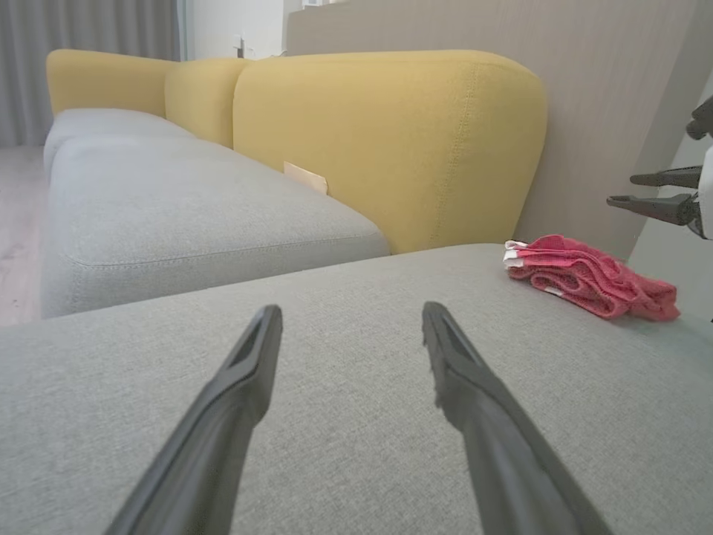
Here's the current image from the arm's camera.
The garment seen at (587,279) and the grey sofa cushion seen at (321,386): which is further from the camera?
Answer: the garment
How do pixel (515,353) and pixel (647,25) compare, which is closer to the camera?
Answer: pixel (515,353)
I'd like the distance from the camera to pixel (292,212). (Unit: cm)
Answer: about 66.4 centimeters
